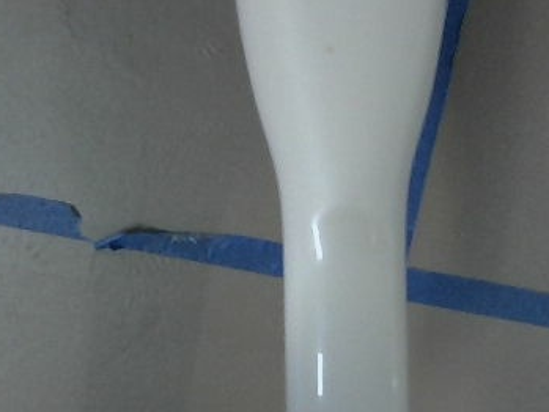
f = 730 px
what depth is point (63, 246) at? 201 millimetres.
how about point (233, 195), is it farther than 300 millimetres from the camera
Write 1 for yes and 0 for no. 0
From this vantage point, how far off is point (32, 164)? 195 millimetres.
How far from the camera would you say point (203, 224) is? 196 millimetres.
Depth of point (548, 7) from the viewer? 173 millimetres.
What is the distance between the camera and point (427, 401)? 206 millimetres.
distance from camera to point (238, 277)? 199 millimetres.
